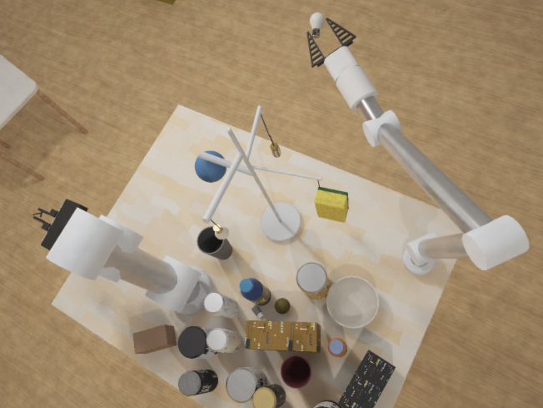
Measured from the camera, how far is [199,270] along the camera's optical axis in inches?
43.85

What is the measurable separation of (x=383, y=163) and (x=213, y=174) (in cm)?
147.4

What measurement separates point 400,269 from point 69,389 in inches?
71.98

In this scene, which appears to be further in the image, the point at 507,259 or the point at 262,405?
the point at 262,405

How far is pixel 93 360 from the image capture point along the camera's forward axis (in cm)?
208.2

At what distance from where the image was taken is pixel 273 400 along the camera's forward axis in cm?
87.5

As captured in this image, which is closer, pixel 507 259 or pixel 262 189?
pixel 507 259

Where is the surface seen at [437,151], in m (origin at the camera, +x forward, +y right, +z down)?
(2.110, 0.839, -0.265)

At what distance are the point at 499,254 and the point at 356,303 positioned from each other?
0.524 m

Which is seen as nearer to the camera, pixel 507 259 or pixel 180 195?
pixel 507 259

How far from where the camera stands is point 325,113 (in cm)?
231.2

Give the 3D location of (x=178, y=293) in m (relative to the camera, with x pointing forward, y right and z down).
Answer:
(0.984, -0.220, 0.211)

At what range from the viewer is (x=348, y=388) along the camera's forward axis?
0.910 meters

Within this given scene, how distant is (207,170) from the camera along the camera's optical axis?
0.847m

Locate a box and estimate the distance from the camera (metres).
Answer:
(366, 385), 0.905 metres

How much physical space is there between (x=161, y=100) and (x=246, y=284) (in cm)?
191.6

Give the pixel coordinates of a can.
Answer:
(221, 305)

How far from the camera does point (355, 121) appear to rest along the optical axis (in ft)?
7.414

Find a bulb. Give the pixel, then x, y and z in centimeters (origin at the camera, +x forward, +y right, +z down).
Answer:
(316, 23), at (95.0, 10.2, -40.4)

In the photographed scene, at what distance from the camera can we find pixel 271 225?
114.1 centimetres
